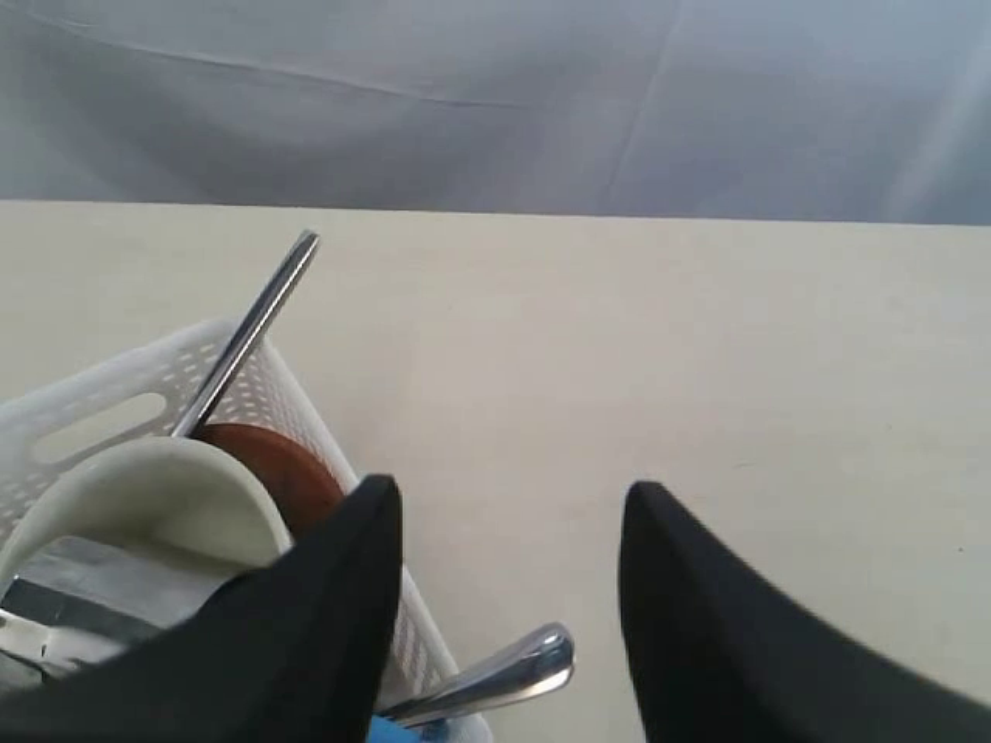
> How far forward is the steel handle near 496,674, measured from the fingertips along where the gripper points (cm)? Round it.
Approximately 7 cm.
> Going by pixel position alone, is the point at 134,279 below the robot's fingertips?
No.
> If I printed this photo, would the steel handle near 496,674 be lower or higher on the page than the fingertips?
Lower.
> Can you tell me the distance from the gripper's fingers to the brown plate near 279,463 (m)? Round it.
Approximately 0.21 m.
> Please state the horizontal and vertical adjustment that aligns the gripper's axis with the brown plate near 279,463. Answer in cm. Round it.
9 cm left, 8 cm down.
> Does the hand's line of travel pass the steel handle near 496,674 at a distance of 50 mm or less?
No.
